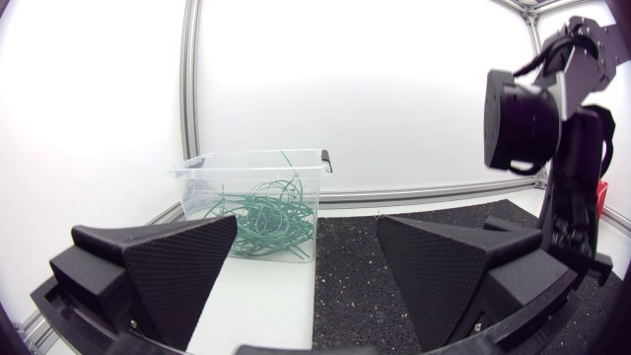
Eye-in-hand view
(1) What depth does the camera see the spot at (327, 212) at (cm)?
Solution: ~57.4 centimetres
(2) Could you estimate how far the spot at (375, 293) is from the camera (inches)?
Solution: ~10.2 inches
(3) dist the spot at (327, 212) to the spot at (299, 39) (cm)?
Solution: ~48.0 centimetres
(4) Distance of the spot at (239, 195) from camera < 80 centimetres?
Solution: yep
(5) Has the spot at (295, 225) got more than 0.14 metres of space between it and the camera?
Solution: yep
